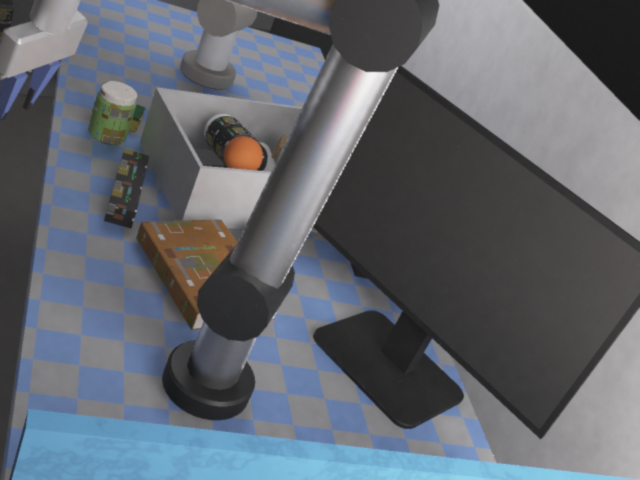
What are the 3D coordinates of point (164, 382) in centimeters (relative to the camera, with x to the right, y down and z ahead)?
(-20.5, 18.8, 112.9)

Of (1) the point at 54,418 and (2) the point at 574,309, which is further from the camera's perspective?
(2) the point at 574,309

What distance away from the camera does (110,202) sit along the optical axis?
4.502ft

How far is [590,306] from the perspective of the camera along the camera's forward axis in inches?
43.00

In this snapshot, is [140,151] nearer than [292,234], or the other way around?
[292,234]

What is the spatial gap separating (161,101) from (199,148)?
167mm

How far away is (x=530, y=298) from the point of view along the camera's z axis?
115.0 cm

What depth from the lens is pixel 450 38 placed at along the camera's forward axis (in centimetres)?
210.4

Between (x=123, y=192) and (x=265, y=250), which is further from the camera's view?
(x=123, y=192)

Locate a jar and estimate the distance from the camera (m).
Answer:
[112, 113], 1.534 m

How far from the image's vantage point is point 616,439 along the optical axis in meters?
1.319

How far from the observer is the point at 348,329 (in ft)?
4.510

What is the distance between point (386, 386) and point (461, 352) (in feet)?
0.430

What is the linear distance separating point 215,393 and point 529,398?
0.429 m

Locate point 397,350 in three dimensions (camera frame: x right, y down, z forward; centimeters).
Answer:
(12.1, 17.3, 133.7)

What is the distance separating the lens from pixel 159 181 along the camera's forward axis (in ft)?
5.035

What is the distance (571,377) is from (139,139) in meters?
0.924

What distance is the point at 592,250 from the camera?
3.537ft
